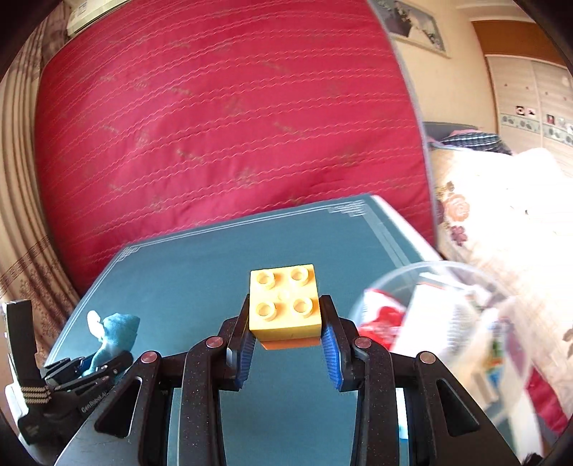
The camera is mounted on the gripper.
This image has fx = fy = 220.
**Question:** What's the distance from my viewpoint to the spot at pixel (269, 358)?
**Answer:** 22.3 cm

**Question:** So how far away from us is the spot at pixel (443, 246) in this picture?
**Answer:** 73.5 cm

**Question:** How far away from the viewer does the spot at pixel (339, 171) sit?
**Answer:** 62.7 cm

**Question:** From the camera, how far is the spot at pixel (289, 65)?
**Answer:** 53.6 cm

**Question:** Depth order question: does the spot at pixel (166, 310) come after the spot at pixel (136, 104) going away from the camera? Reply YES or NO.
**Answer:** NO

